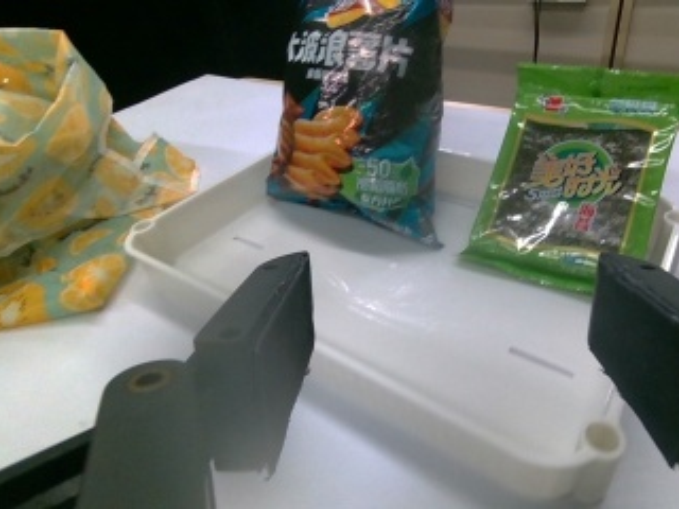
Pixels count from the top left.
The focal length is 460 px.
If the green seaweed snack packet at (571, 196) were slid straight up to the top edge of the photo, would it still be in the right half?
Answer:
yes
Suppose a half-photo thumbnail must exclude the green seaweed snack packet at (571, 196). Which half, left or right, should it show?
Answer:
left
